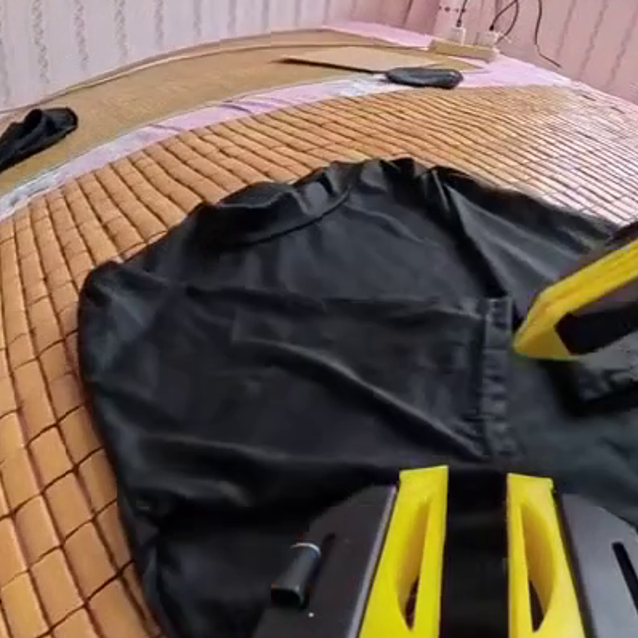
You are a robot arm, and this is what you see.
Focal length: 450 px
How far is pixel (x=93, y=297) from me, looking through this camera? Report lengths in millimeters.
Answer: 325 mm.
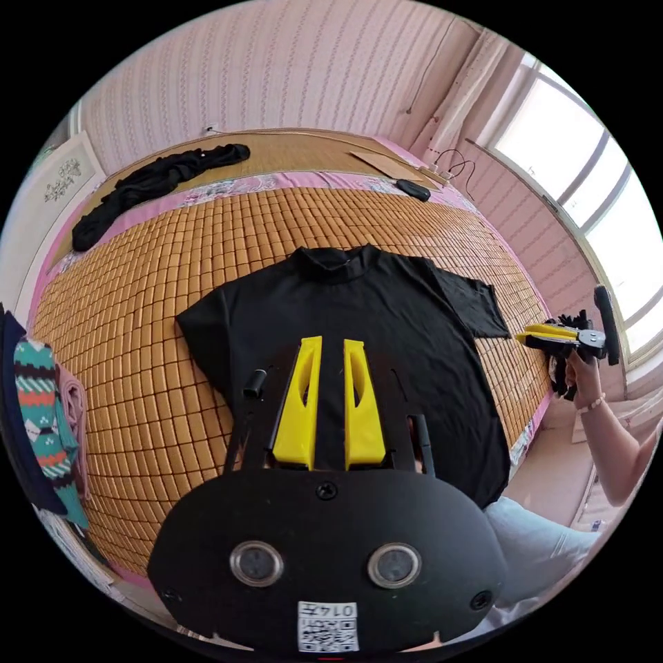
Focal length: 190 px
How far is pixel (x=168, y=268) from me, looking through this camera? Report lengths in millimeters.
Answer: 278 mm.
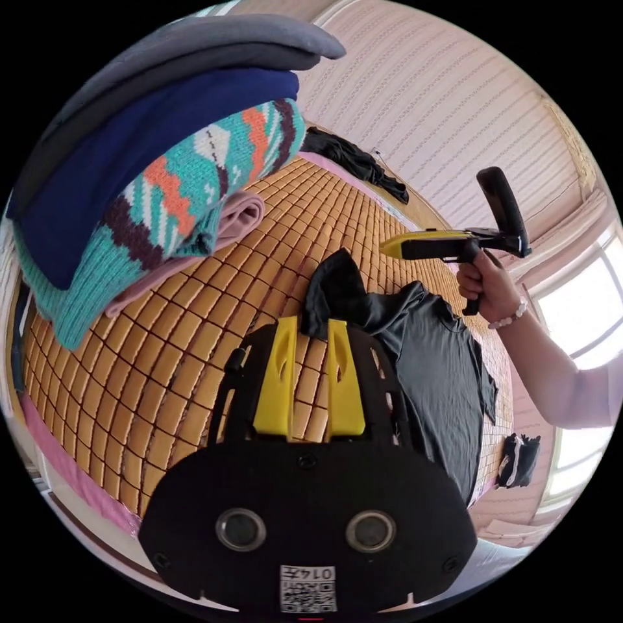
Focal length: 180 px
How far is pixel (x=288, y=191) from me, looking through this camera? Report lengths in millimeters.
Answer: 330 mm.
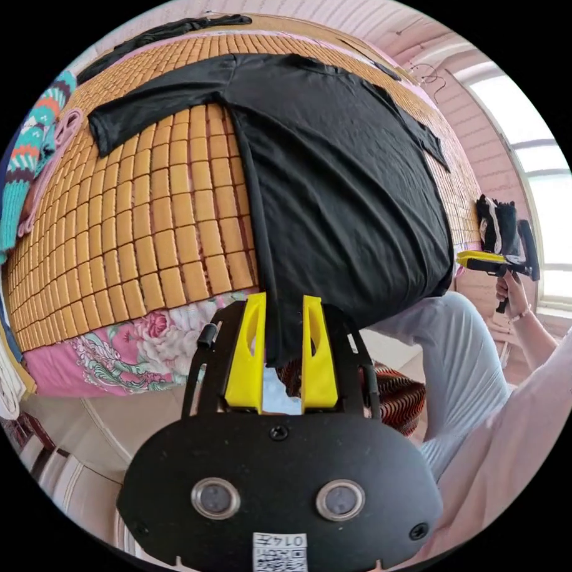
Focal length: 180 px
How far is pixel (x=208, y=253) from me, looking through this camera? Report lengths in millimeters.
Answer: 170 mm.
